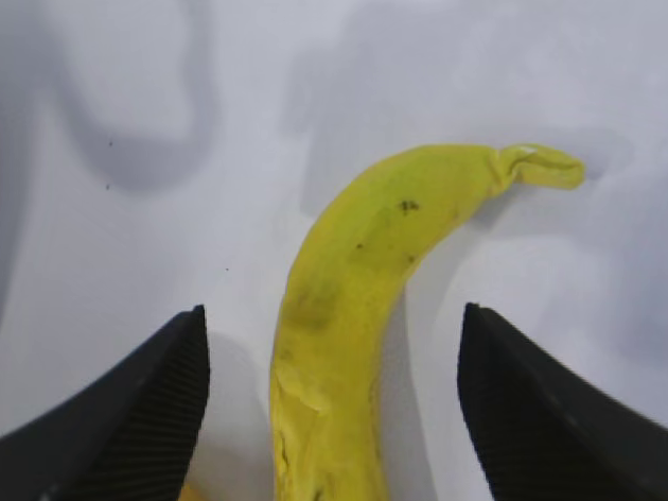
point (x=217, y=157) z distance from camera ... 7.5 inches
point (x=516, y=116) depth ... 6.8 inches
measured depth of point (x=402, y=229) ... 5.7 inches
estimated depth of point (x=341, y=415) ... 5.5 inches
